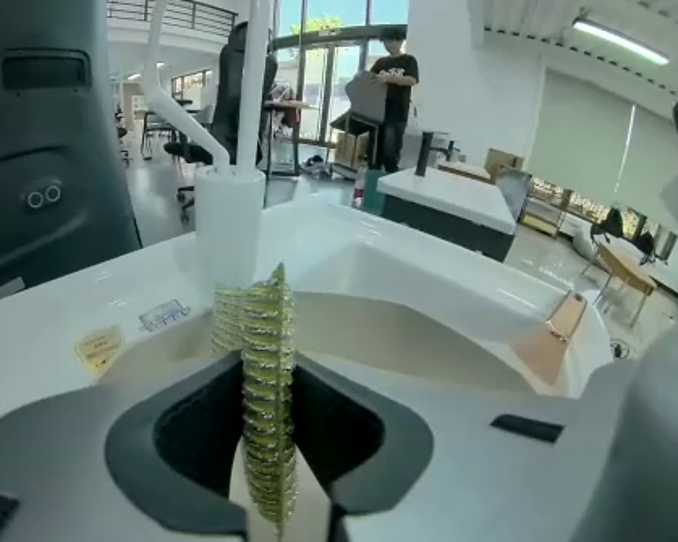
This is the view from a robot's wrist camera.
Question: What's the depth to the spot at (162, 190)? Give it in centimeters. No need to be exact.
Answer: 156

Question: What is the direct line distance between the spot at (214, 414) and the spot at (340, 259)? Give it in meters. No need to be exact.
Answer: 0.24

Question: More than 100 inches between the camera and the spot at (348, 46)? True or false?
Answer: True

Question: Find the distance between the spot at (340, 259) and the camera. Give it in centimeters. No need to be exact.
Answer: 30

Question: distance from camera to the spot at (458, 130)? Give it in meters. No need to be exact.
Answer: 3.51

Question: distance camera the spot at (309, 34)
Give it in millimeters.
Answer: 3726

